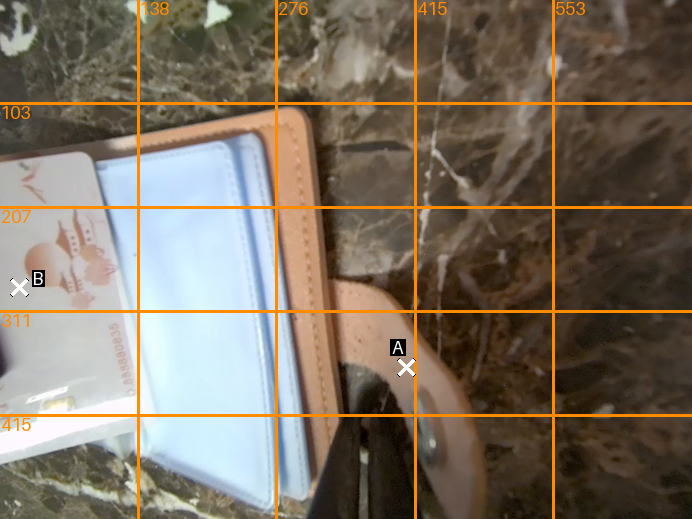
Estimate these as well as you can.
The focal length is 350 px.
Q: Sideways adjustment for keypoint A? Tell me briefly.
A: 0.5in to the right, approximately.
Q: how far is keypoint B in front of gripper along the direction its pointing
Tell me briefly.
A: That'd be 1.0in.
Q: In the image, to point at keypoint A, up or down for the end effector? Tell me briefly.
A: Direction: up.
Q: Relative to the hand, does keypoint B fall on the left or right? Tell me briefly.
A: Left, as far as I can tell.
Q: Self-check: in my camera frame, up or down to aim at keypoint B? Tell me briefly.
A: Up, as the camera sees it.
